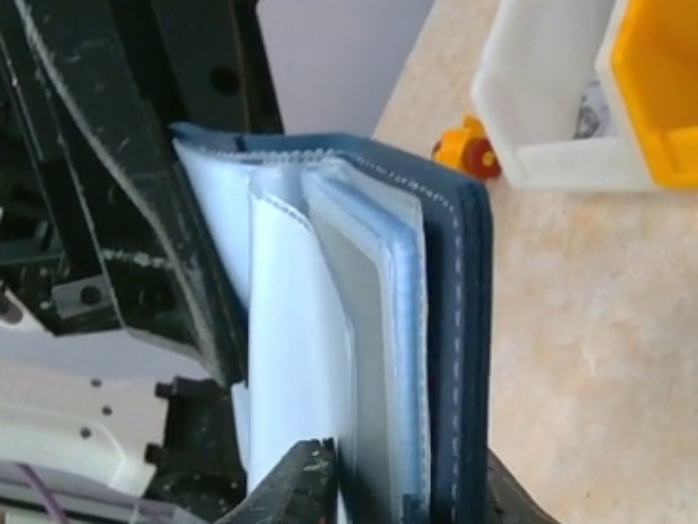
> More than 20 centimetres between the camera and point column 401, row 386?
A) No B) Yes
A
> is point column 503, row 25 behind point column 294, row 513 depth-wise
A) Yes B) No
A
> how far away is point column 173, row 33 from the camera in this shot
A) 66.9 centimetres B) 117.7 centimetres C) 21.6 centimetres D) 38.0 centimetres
C
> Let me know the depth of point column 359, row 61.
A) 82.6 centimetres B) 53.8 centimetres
A
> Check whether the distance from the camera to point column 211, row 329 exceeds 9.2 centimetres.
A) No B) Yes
B
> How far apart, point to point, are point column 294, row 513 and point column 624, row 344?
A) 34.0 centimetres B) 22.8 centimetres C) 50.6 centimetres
A
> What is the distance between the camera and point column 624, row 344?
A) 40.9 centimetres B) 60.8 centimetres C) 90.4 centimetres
A
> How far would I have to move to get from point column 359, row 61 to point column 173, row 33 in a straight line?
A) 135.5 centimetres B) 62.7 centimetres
B
